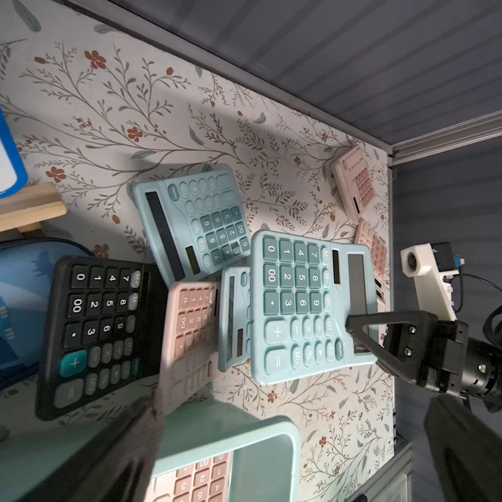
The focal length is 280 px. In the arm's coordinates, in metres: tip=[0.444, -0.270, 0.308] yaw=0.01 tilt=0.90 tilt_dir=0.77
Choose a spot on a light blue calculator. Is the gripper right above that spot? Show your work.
Light blue calculator: pixel (303, 304)
Spot straight below the gripper: (123, 325)
Error right in the picture ≈ 0.104 m
Error up in the picture ≈ 0.022 m
Picture right, in the arm's axes = (cos(yaw), sin(yaw)) = (cos(0.01), sin(0.01)) = (1.000, 0.010)
Picture up, in the arm's axes = (-sin(yaw), cos(yaw)) = (-0.010, 1.000)
Move = error right × picture right + error up × picture up = 0.104 × (1.000, 0.010) + 0.022 × (-0.010, 1.000) = (0.104, 0.023) m
Goal = tip + move = (0.444, -0.270) + (0.104, 0.023) = (0.548, -0.247) m
Length of the move = √(0.104² + 0.023²) = 0.107 m
Lined up (within 0.02 m)? 0.107 ≥ 0.02, so no
